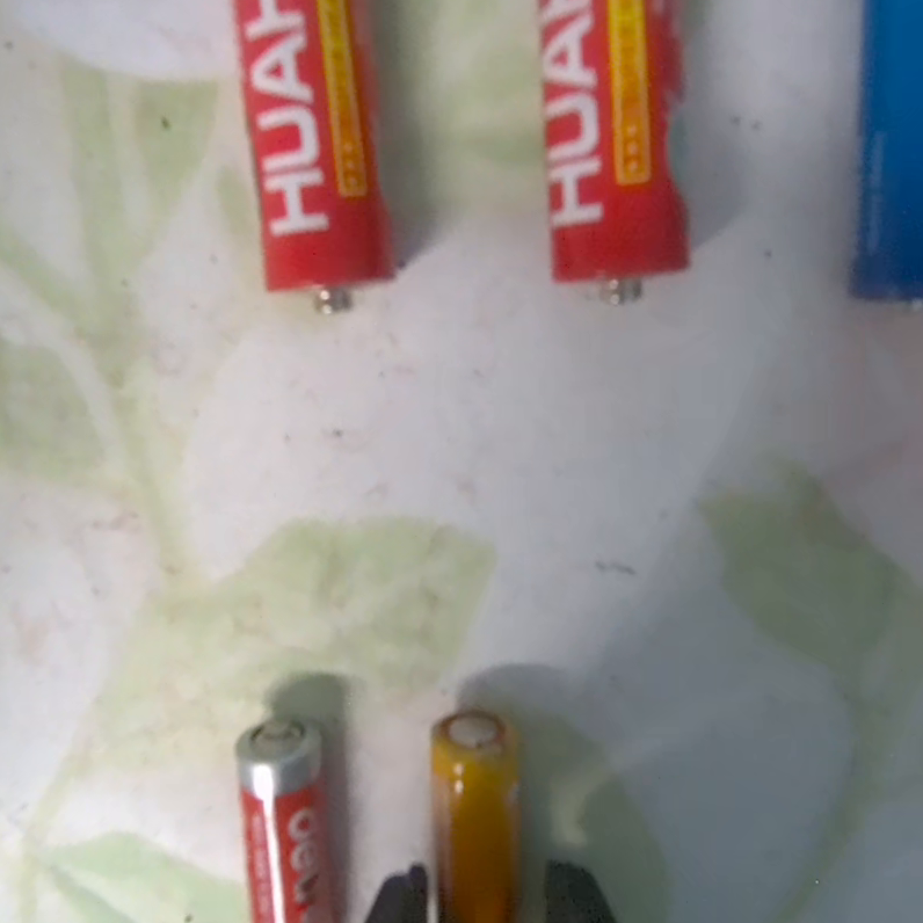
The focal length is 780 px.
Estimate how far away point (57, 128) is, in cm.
8.9
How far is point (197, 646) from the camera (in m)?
0.099
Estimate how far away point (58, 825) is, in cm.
10.8
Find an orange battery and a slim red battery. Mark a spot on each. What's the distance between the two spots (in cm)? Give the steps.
Orange battery: pixel (475, 743), depth: about 8.9 cm
Slim red battery: pixel (283, 754), depth: about 9.2 cm
Offset in the image plane: about 2.3 cm
Depth offset = 9.2 - 8.9 = 0.3 cm
Distance = sqrt(offset in the image plane^2 + depth offset^2) = sqrt(2.3^2 + 0.3^2) = 2.3 cm
